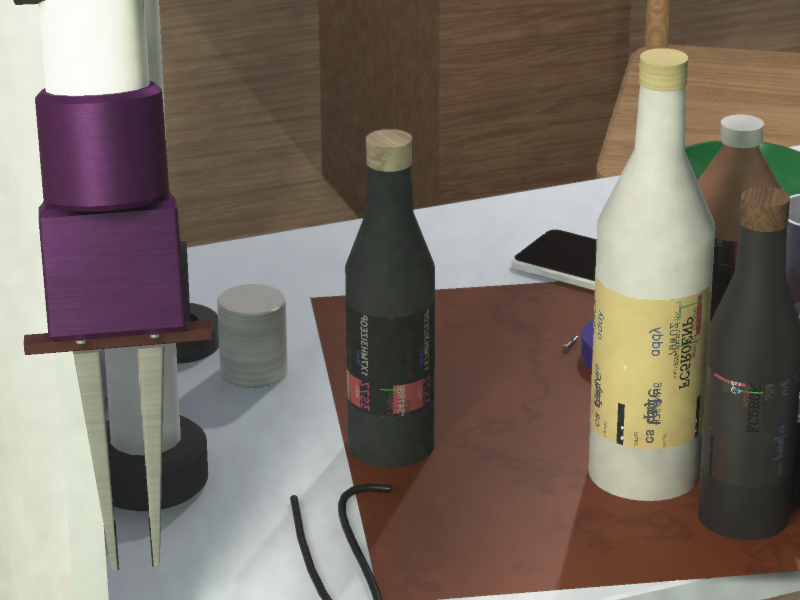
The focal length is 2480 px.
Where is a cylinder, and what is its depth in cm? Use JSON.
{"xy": [252, 335], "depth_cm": 177.1}
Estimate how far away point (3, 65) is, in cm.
131.9
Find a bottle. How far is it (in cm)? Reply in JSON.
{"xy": [652, 303], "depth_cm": 158.4}
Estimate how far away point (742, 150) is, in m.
1.737
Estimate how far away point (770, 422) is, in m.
1.569
